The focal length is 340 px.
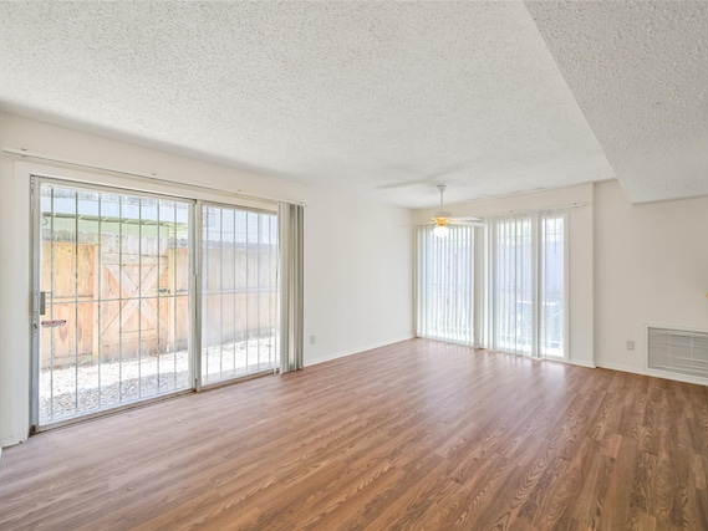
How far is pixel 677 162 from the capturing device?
2.83 m

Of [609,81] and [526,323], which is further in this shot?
[526,323]

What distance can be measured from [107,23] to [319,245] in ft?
11.9

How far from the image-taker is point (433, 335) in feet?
21.5

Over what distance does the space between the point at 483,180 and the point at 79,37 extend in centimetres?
422

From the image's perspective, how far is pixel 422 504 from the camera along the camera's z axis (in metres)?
2.02

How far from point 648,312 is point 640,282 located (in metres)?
0.40

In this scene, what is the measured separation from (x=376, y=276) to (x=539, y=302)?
8.58ft

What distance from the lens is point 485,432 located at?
9.49 ft

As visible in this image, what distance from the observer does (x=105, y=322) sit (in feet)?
10.9

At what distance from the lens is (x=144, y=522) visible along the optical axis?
6.19ft

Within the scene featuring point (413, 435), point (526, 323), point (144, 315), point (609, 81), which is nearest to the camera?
point (609, 81)

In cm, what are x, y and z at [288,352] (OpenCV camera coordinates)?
(-90, 119, 466)

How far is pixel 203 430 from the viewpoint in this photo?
2.97m

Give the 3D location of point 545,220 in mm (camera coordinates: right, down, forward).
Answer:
(2895, -675, 5109)

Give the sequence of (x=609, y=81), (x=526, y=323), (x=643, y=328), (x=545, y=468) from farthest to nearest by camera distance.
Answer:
(x=526, y=323), (x=643, y=328), (x=545, y=468), (x=609, y=81)

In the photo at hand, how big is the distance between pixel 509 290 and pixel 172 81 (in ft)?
17.0

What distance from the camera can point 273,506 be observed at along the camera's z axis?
6.63ft

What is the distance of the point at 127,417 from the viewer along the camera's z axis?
3.24 metres

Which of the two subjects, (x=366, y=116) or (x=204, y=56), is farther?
(x=366, y=116)

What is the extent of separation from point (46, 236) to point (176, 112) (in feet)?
5.41

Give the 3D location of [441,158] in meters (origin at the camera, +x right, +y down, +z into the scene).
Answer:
(0.94, -1.15, 3.67)

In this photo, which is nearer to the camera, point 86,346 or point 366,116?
point 366,116
